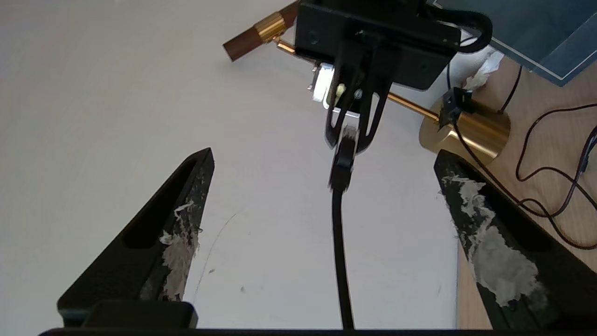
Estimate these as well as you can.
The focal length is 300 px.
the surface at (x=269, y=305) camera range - 42.5 centimetres.
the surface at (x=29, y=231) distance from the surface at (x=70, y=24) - 37.5 centimetres.
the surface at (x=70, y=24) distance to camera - 53.6 centimetres.
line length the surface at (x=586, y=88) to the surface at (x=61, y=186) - 78.5 centimetres.
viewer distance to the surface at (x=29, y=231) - 39.8 centimetres.
